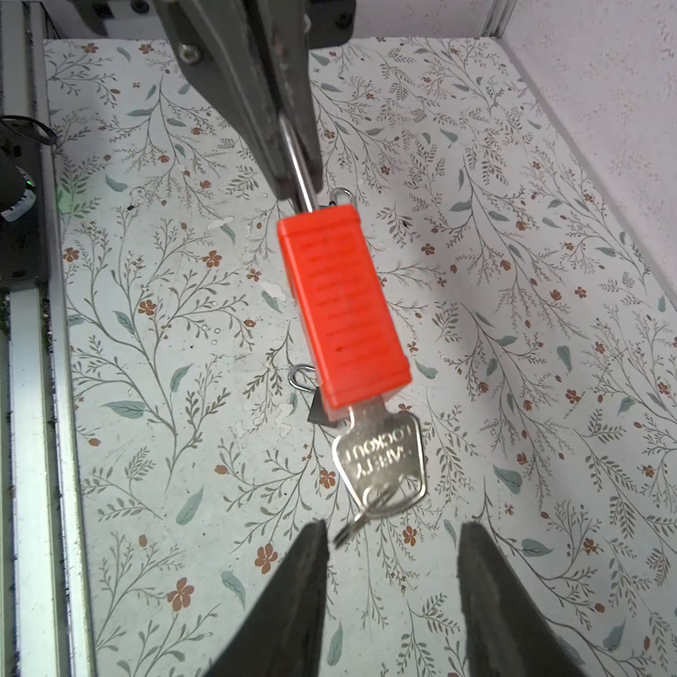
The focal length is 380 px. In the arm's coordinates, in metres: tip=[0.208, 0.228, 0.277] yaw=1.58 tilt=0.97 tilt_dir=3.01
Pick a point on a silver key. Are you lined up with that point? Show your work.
Silver key: pixel (377, 452)
Where the gripper would land if lowered vertically: (326, 541)
Offset right in the picture ≈ -0.006 m, ignoring height (the point only appears right of the landing spot because of the viewpoint)
Offset up in the picture ≈ 0.018 m
Picture right, in the arm's axes = (cos(yaw), sin(yaw)) = (cos(1.58), sin(1.58)) = (-0.009, 1.000)
Picture up, in the arm's axes = (-sin(yaw), cos(yaw)) = (-1.000, -0.009)
Move = offset right · picture right + offset up · picture up = -0.006 · (-0.009, 1.000) + 0.018 · (-1.000, -0.009) = (-0.018, -0.006) m
New position = tip + move = (0.208, 0.228) + (-0.018, -0.006) = (0.190, 0.222) m
Distance to move = √((-0.018)² + (-0.006)²) = 0.019 m
Lined up (within 0.02 m)? 0.019 < 0.02, so yes
